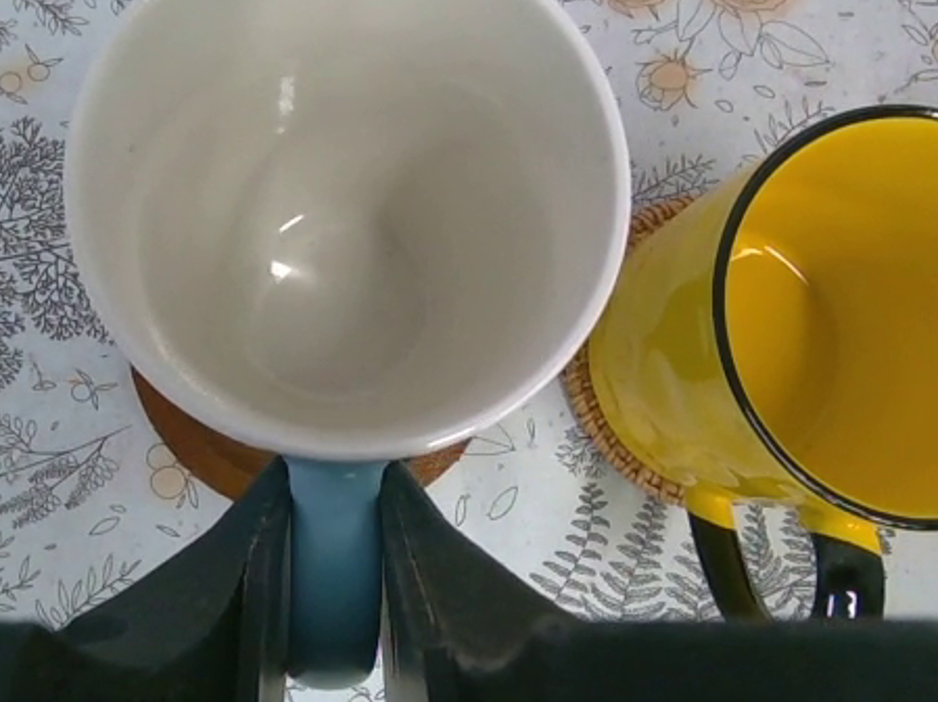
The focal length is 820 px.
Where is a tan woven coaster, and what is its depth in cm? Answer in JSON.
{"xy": [226, 464], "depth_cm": 22.9}
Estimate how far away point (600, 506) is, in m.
0.248
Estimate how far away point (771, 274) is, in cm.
24.5
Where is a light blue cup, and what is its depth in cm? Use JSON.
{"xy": [345, 161], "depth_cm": 14.3}
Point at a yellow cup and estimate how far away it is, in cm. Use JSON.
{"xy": [805, 341], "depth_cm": 24.4}
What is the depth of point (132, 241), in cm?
11.0
